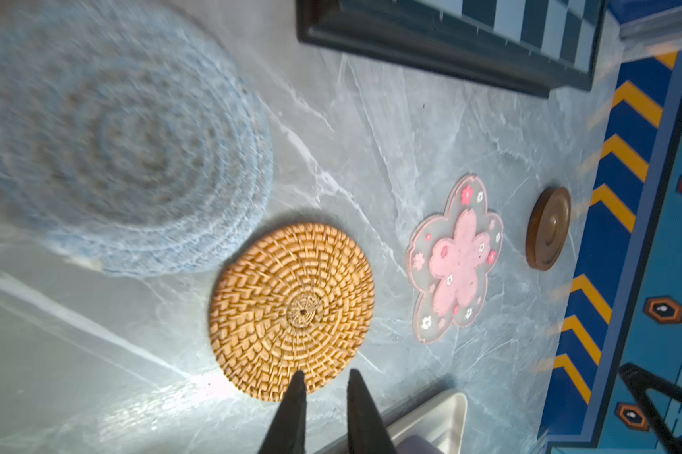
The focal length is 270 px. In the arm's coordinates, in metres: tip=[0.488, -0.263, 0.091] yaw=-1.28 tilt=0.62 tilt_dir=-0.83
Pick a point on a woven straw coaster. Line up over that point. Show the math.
Woven straw coaster: at (293, 300)
Where the gripper would land: (257, 306)
Error right in the picture ≈ 0.023 m
Error up in the picture ≈ -0.002 m
Picture right, in the arm's axes = (cos(yaw), sin(yaw)) = (cos(-1.28), sin(-1.28)) = (0.287, -0.958)
Picture up, in the arm's axes = (-sin(yaw), cos(yaw)) = (0.958, 0.287)
Move = error right · picture right + error up · picture up = 0.023 · (0.287, -0.958) + (-0.002) · (0.958, 0.287) = (0.005, -0.023) m
Target = tip + move = (0.488, -0.263) + (0.005, -0.023) = (0.493, -0.286) m
Length of the move = √(0.005² + (-0.023)²) = 0.024 m
Already lined up (within 0.02 m)? 0.024 ≥ 0.02, so no
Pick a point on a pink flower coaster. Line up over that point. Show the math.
Pink flower coaster: at (454, 249)
Where the gripper would land: (257, 306)
Error right in the picture ≈ 0.193 m
Error up in the picture ≈ 0.003 m
Picture right, in the arm's axes = (cos(yaw), sin(yaw)) = (cos(-1.28), sin(-1.28)) = (0.287, -0.958)
Picture up, in the arm's axes = (-sin(yaw), cos(yaw)) = (0.958, 0.287)
Move = error right · picture right + error up · picture up = 0.193 · (0.287, -0.958) + 0.003 · (0.958, 0.287) = (0.058, -0.184) m
Target = tip + move = (0.488, -0.263) + (0.058, -0.184) = (0.546, -0.447) m
Length of the move = √(0.058² + (-0.184)²) = 0.193 m
Already lined up (within 0.02 m)? 0.193 ≥ 0.02, so no
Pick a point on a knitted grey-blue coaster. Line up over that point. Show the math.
Knitted grey-blue coaster: at (115, 137)
Where the gripper would land: (257, 306)
Error right in the picture ≈ -0.053 m
Error up in the picture ≈ 0.083 m
Picture right, in the arm's axes = (cos(yaw), sin(yaw)) = (cos(-1.28), sin(-1.28)) = (0.287, -0.958)
Picture up, in the arm's axes = (-sin(yaw), cos(yaw)) = (0.958, 0.287)
Move = error right · picture right + error up · picture up = -0.053 · (0.287, -0.958) + 0.083 · (0.958, 0.287) = (0.064, 0.075) m
Target = tip + move = (0.488, -0.263) + (0.064, 0.075) = (0.552, -0.188) m
Length of the move = √(0.064² + 0.075²) = 0.099 m
Already lined up (within 0.02 m)? 0.099 ≥ 0.02, so no
